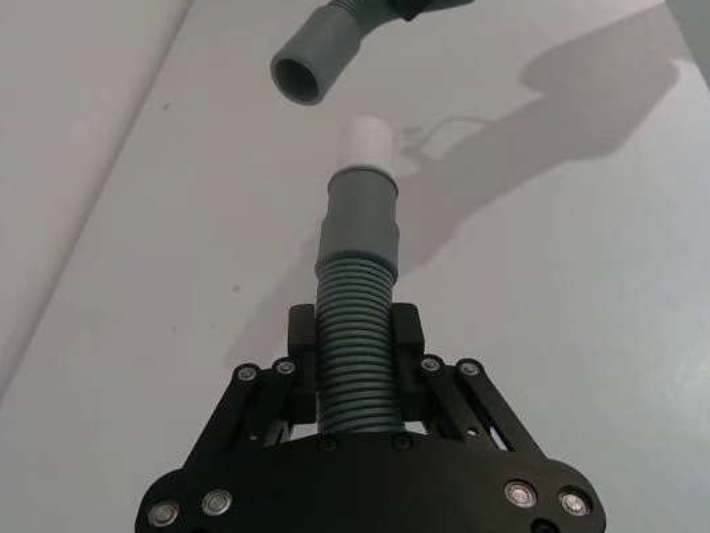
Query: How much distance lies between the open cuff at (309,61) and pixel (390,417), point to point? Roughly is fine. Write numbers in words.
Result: one hundred thirty-five millimetres
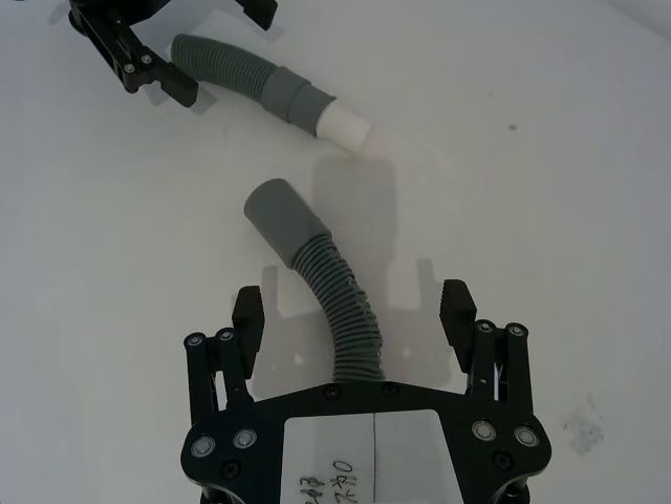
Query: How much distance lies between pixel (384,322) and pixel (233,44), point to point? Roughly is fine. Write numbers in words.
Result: one hundred ninety-three millimetres
